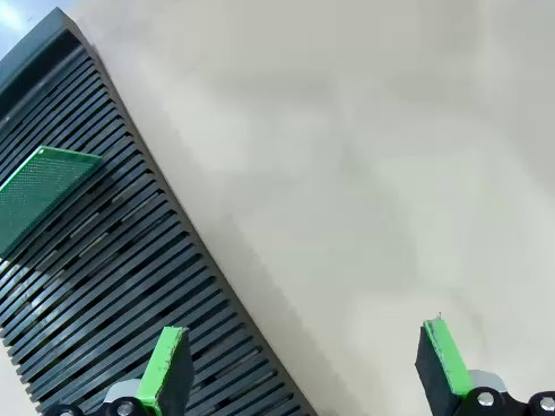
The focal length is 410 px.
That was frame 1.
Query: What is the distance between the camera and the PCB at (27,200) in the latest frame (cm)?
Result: approximately 22.5 centimetres
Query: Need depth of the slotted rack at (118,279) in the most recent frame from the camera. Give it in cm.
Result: approximately 24.2 centimetres
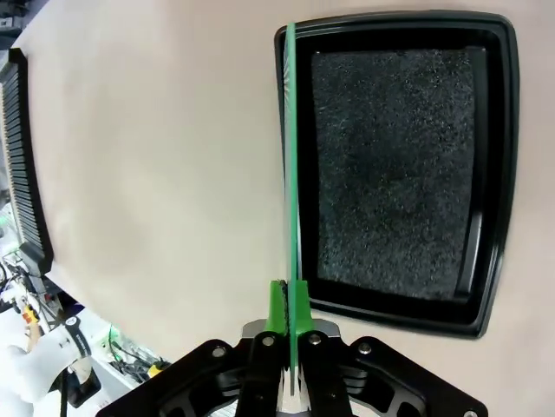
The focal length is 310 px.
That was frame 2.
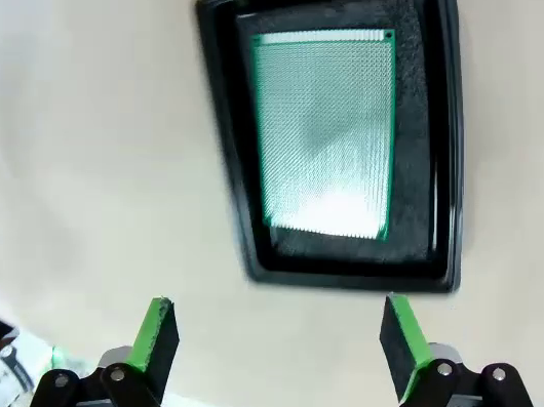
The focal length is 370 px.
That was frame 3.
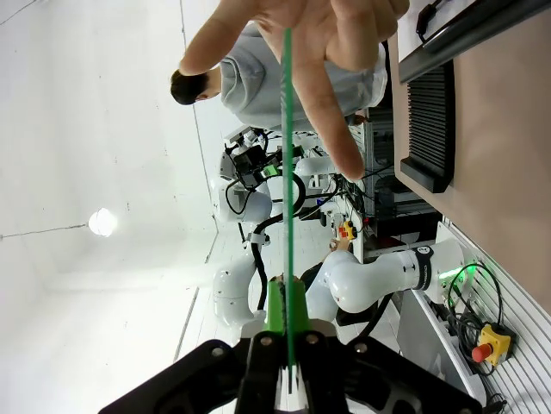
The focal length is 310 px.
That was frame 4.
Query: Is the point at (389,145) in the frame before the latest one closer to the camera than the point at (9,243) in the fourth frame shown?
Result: yes
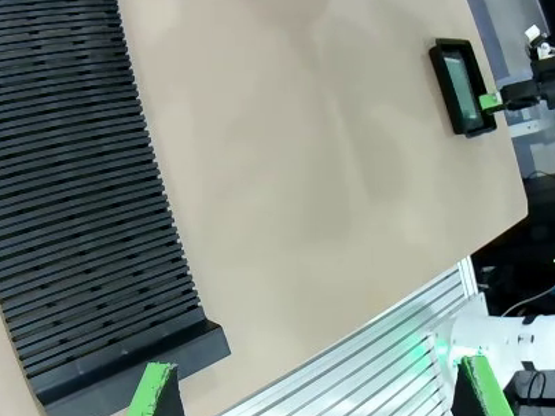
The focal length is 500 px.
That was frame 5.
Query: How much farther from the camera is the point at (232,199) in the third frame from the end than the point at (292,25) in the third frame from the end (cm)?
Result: approximately 4.1 centimetres
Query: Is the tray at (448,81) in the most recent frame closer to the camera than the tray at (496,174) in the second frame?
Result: no
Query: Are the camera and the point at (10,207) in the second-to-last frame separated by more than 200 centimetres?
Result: yes
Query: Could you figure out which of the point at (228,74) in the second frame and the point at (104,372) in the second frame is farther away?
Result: the point at (104,372) in the second frame
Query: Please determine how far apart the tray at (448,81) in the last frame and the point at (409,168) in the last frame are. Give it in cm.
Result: approximately 21.6 centimetres
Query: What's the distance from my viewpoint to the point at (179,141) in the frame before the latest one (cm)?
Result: approximately 462.1 centimetres
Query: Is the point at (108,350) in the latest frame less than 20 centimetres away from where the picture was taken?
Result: no
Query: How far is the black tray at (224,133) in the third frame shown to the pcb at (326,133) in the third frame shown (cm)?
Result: approximately 6.1 centimetres
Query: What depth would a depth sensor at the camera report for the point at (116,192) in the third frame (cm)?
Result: approximately 30.2 centimetres
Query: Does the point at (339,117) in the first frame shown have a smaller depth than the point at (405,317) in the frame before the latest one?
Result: yes
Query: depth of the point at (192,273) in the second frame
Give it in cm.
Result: approximately 31.4 centimetres
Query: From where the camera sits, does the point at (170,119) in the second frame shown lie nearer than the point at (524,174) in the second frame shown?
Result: no
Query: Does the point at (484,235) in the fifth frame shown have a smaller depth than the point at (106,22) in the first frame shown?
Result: no
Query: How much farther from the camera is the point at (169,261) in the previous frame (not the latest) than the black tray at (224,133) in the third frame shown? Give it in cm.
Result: 441.3 centimetres
